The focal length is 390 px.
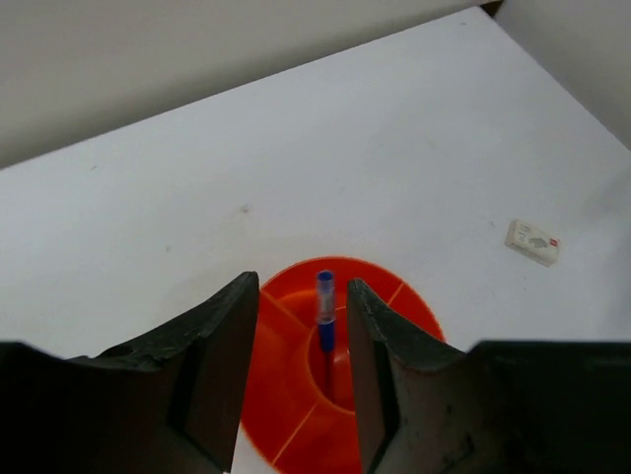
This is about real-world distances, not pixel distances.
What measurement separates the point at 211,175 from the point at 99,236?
11.9 centimetres

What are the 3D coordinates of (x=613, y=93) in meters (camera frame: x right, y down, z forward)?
(0.454, -0.224, 0.583)

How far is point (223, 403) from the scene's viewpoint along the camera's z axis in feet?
0.321

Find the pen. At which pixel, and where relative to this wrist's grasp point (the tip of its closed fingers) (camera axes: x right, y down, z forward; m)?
(325, 306), offset (0.012, 0.021, 0.072)

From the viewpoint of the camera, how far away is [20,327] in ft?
0.989

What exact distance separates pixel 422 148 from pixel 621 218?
0.899 ft

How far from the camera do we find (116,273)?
1.096 feet

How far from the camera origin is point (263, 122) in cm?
43.4

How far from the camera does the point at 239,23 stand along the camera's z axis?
1.303 feet

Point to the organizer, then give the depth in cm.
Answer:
[296, 385], 23.7 cm

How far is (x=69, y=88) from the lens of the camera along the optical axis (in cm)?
34.4

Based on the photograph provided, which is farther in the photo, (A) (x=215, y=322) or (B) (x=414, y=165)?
(B) (x=414, y=165)

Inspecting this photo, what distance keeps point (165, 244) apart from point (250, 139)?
0.148m

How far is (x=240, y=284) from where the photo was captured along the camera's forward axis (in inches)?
5.13

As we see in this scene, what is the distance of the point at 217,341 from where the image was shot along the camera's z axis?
0.091 metres

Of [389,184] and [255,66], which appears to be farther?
[255,66]

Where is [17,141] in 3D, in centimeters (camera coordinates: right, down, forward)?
(-27.8, -9.2, 35.7)

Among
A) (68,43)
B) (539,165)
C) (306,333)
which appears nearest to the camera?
(306,333)

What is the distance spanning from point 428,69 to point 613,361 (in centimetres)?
56.8
